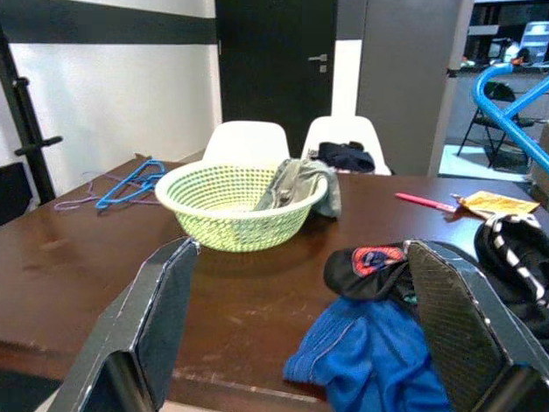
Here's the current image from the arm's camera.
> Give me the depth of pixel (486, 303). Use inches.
approximately 3.0 inches
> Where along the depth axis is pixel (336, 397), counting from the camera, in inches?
approximately 12.2 inches
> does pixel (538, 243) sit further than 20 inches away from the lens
no
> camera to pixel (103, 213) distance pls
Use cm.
approximately 72.6 centimeters
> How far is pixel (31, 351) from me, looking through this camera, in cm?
approximately 40.0 centimeters
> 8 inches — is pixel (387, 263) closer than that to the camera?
no
